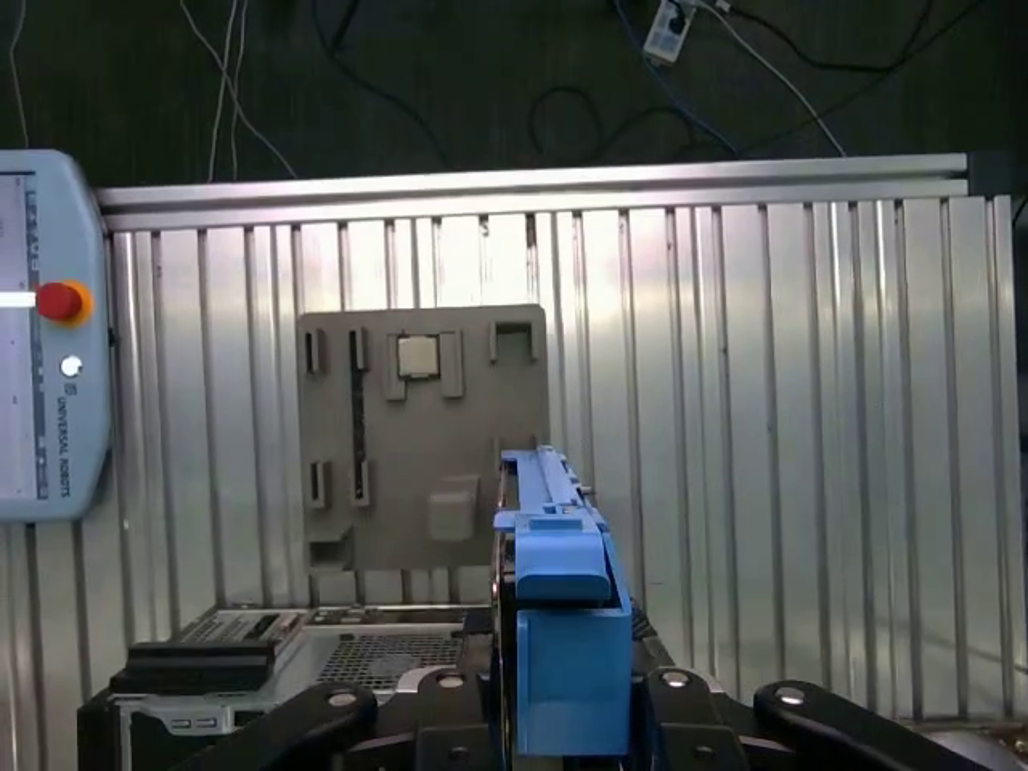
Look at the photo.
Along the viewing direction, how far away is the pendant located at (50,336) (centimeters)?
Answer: Approx. 50.3 cm
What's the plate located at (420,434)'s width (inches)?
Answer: Approx. 8.2 in
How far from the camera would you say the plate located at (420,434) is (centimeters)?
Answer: Approx. 53.5 cm
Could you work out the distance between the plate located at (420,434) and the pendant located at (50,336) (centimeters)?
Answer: Approx. 30.4 cm
